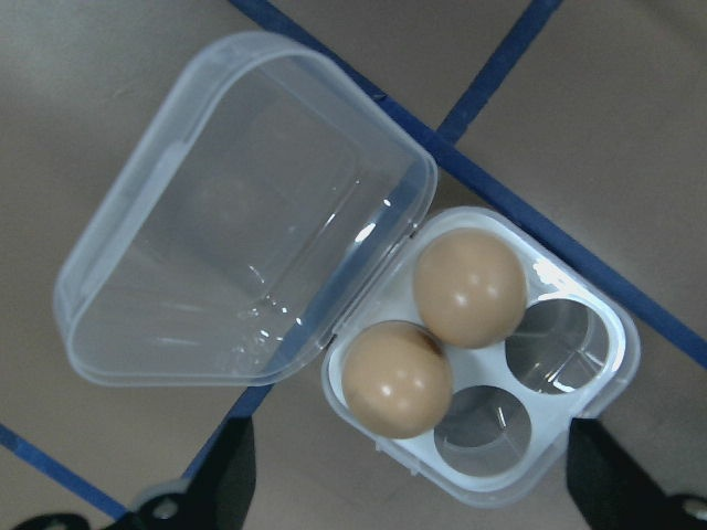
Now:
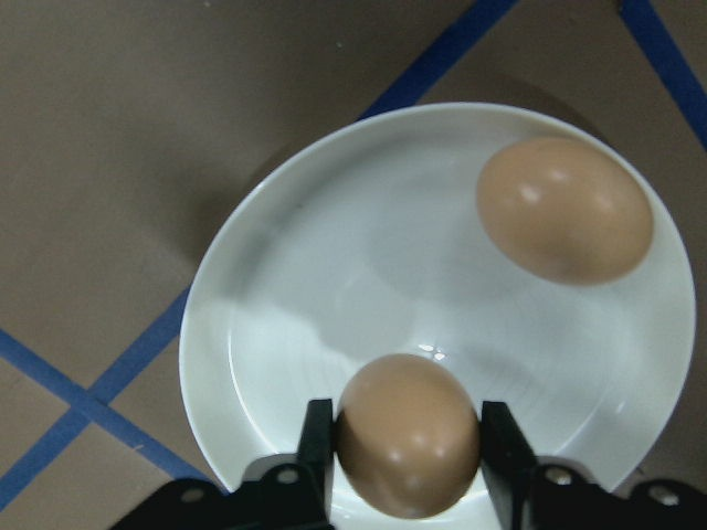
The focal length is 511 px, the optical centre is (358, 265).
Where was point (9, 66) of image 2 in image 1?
out of view
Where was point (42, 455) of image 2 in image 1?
out of view
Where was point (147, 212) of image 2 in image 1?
out of view
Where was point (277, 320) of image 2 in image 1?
out of view
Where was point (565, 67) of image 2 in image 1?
out of view
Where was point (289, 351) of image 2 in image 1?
out of view
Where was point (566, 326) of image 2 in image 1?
out of view
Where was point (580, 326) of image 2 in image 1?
out of view
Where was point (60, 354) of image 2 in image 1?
out of view
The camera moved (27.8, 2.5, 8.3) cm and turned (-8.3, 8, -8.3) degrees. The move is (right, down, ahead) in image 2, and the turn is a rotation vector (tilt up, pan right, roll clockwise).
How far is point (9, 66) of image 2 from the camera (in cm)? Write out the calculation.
Same point in image 1: out of view, so can't triangulate
Depth ≈ 15.5 cm
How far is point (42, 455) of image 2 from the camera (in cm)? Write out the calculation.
Same point in image 1: out of view, so can't triangulate
Depth ≈ 20.3 cm
